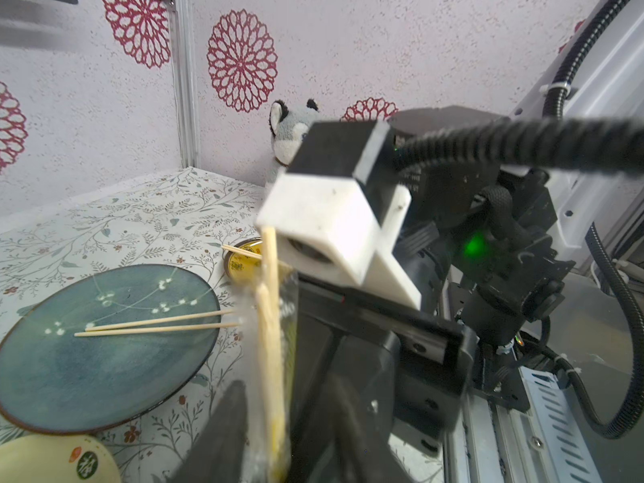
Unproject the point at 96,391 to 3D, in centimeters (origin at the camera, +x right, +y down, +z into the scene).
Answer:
(-20.9, 13.0, 23.2)

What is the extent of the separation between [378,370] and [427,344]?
0.084 feet

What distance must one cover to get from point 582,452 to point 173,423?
1.318ft

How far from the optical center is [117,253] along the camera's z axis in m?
0.42

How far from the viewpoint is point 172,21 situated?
64.1 cm

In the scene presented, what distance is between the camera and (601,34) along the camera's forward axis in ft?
0.66

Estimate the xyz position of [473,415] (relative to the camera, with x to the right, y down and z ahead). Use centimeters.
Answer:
(15.9, 17.3, 30.7)

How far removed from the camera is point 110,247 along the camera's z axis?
0.43 meters

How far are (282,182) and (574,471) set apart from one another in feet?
1.27

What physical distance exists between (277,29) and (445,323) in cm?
70.3

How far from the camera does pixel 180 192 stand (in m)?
0.64

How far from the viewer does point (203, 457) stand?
5.8cm

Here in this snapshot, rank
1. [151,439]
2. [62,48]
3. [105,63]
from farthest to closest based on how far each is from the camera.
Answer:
[105,63]
[62,48]
[151,439]

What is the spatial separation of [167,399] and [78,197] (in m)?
0.53

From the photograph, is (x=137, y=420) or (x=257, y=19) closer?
(x=137, y=420)

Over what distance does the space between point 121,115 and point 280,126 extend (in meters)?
0.40

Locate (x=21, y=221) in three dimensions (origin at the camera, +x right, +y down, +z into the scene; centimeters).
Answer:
(-55.4, -3.4, 44.4)

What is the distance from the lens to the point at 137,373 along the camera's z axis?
0.26 meters

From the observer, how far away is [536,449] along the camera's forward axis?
0.29 meters

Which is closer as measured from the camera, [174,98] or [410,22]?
[410,22]

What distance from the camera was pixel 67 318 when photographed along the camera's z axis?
0.28 m

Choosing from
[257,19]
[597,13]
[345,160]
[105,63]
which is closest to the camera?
[345,160]
